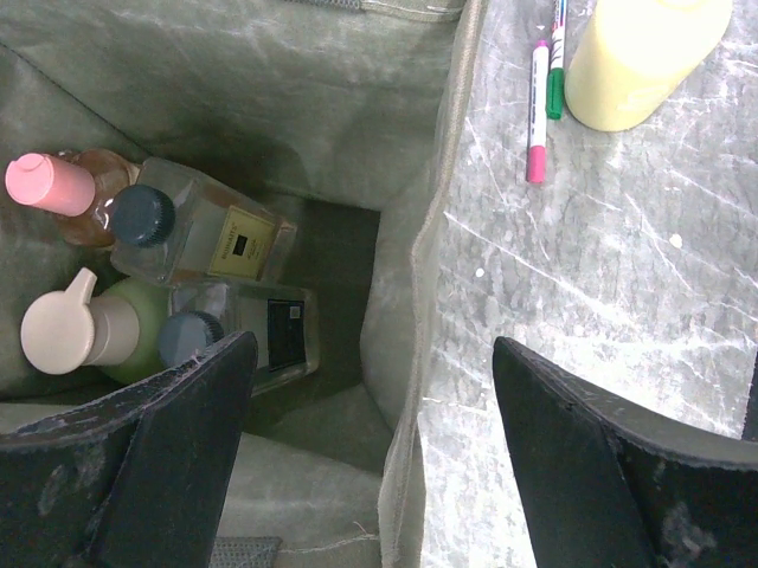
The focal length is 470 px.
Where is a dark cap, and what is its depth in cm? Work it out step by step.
Pixel: (143, 210)
Edges: (113, 213), (174, 218)
Size in pixels = √((174 − 113)² + (218 − 213)²) = 61 px
Actual size ≈ 3.4 cm
Distance = focal length × actual size / size in pixels = 470 × 3.4 / 61 = 26.2 cm
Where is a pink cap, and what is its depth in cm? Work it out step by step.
Pixel: (40, 180)
Edges: (43, 208), (56, 159)
Size in pixels = √((56 − 43)² + (208 − 159)²) = 51 px
Actual size ≈ 2.8 cm
Distance = focal length × actual size / size in pixels = 470 × 2.8 / 51 = 25.8 cm
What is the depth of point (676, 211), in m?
0.377
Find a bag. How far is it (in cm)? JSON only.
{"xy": [322, 109], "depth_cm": 28.2}
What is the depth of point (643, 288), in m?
0.378
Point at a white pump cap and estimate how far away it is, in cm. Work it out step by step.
Pixel: (69, 331)
Edges: (53, 292), (101, 365)
Size in pixels = √((101 − 53)² + (365 − 292)²) = 87 px
Actual size ≈ 5.0 cm
Distance = focal length × actual size / size in pixels = 470 × 5.0 / 87 = 27.0 cm
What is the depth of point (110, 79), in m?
0.271
